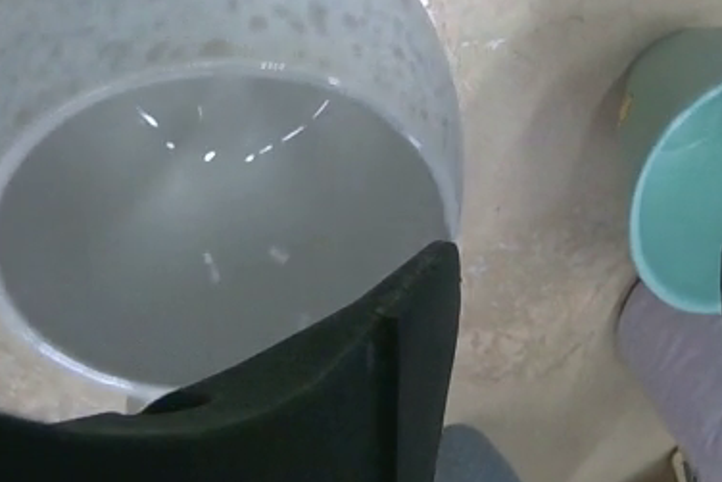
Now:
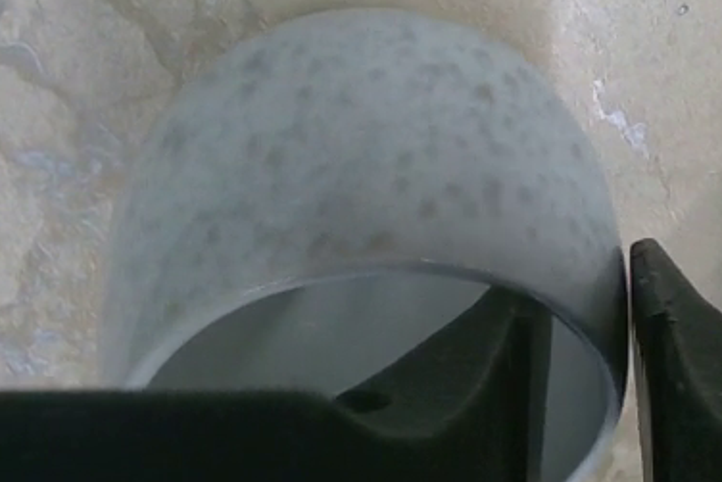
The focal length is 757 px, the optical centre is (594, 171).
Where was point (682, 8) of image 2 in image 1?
out of view
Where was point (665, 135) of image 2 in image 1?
[449, 0]
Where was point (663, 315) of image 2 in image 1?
on the gripper
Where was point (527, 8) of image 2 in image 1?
out of view
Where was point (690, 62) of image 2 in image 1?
out of view
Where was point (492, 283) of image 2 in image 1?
on the gripper
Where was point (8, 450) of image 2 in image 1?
on the gripper
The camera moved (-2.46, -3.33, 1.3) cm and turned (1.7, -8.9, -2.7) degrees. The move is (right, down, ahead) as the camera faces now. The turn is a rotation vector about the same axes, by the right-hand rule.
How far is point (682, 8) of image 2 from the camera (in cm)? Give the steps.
In image 1: out of view, so can't triangulate
Estimated depth: about 18.5 cm
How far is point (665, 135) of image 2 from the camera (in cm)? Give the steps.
In image 1: (449, 0)
Lens distortion: small
Without the rotation = (449, 0) rotated by (-1.7, 8.9, 2.7) degrees = (576, 22)
Shift in y = 22 - 135 = -113 px
Pixels from centre = 22 - 171 = -149 px
Depth = (focal length * move down - pixels from centre * move ahead) / shift = (757 * (-3.33) - (-149) * 1.3) / (-113) = (-2520.81 - (-193.7)) / (-113) = -2327.11 / (-113) = 20.6 cm
